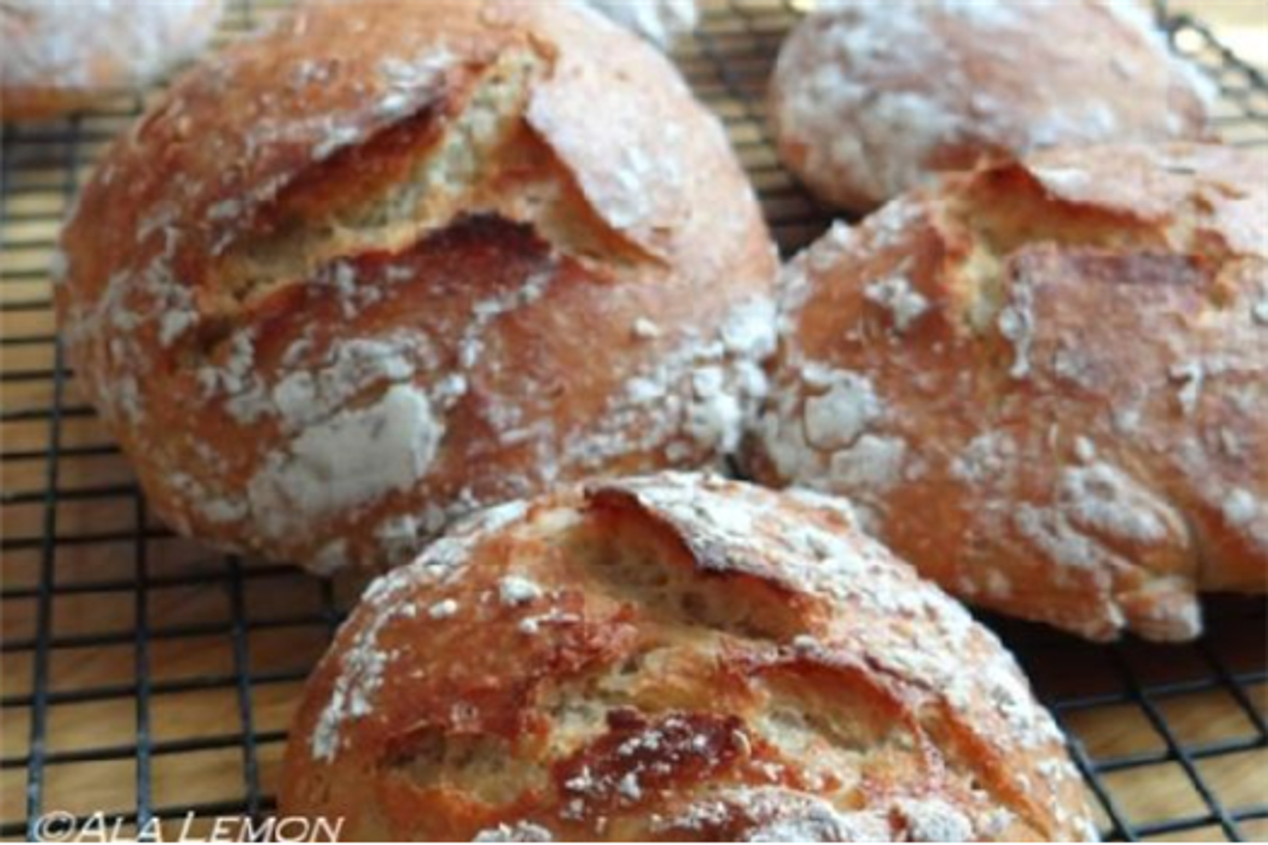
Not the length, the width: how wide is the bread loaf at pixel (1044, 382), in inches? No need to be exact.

4

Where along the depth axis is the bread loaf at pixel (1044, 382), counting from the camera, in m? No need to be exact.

0.55

